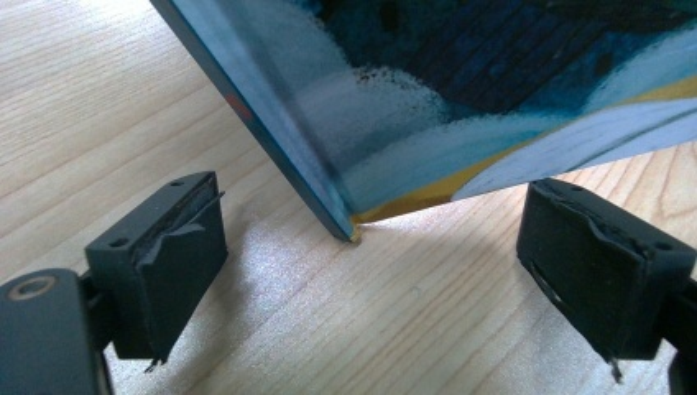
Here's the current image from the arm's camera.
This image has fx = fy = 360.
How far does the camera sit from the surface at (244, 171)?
11.0 centimetres.
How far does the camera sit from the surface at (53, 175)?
10.4 centimetres.
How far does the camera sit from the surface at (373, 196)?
8.5 centimetres.
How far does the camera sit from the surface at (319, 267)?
10.0 centimetres.
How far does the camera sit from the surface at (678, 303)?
6.1 centimetres.
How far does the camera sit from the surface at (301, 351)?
9.0 centimetres.
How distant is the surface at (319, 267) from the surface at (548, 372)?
6.6 centimetres.
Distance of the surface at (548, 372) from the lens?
9.2 centimetres.
